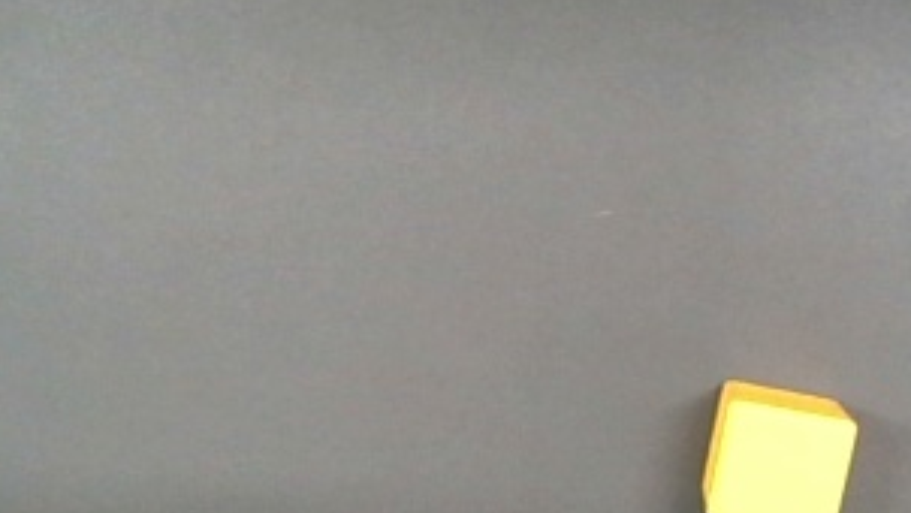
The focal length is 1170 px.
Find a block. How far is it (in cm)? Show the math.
Pixel: (785, 442)
Opposite edges: (709, 448), (845, 475)
Apparent size = √((845 - 709)² + (475 - 448)²) = 139 px
True size ≈ 5.4 cm
Depth = focal length × true size / apparent size = 1170 × 5.4 / 139 = 45.5 cm
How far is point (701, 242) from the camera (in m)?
0.492
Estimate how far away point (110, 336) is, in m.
0.507
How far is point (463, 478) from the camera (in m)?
0.514
